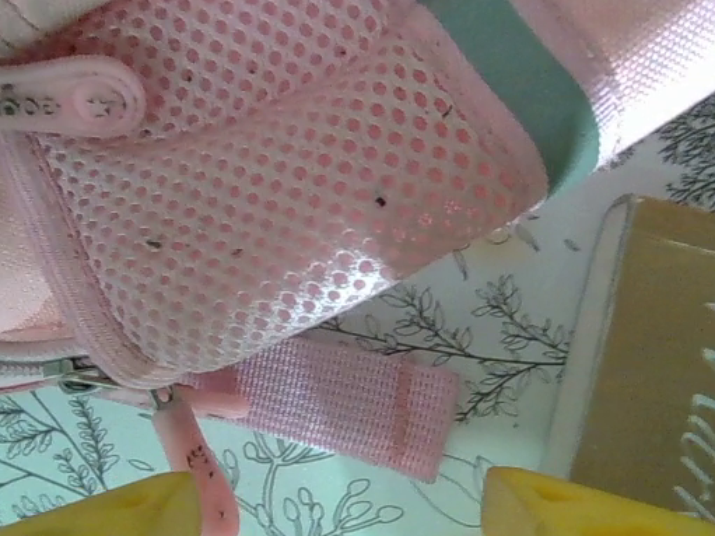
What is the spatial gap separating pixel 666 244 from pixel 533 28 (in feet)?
0.185

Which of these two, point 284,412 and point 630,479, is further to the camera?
point 284,412

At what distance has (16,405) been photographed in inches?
5.27

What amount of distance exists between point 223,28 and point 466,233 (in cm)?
5.1

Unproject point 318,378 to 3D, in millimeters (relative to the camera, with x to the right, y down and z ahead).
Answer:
(-9, 26, 129)

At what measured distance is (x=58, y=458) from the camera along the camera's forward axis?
0.437 ft

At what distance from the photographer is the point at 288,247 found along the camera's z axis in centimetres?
8.6

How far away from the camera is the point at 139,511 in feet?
0.239

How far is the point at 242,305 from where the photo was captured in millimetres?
87

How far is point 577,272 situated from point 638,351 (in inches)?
0.90

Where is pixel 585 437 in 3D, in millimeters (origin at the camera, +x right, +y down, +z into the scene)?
(47, 35, 112)

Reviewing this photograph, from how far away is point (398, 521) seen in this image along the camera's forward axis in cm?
12.8

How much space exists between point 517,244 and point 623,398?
0.039m

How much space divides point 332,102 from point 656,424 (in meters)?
0.088

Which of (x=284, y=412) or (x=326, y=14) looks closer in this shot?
(x=326, y=14)

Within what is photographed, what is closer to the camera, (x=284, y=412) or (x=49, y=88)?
(x=49, y=88)

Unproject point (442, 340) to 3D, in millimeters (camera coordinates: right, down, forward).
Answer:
(20, 17, 127)

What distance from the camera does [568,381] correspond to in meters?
0.124

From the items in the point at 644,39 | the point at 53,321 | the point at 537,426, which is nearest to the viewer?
the point at 644,39

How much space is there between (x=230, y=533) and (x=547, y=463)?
71mm

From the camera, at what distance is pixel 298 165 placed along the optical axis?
8.5cm

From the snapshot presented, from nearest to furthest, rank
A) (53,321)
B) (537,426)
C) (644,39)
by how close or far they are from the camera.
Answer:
(644,39) < (53,321) < (537,426)

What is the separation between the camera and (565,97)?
7.8cm
